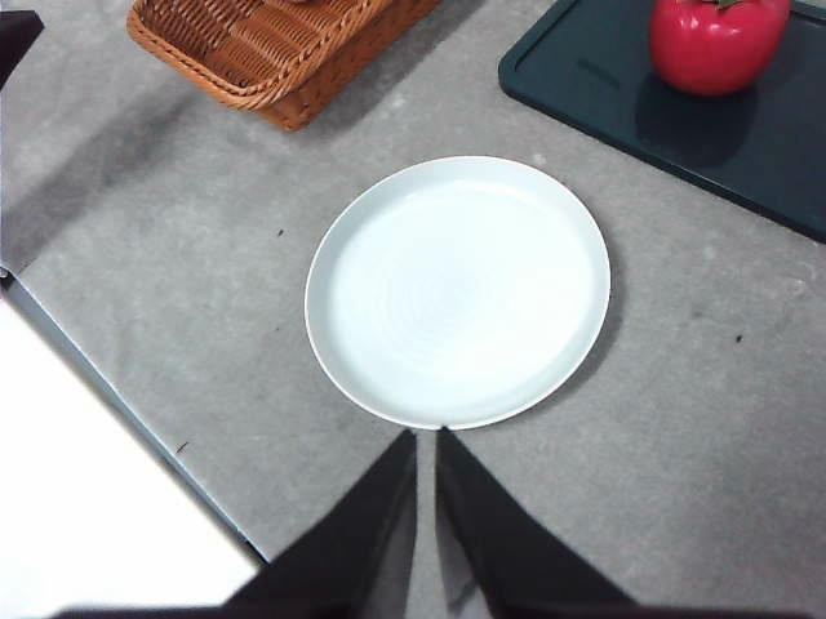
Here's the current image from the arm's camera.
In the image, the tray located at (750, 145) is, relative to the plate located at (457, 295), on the right.
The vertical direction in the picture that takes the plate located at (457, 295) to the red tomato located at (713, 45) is up.
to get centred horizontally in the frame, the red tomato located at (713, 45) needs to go left.
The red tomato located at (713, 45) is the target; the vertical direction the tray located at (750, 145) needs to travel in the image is up.
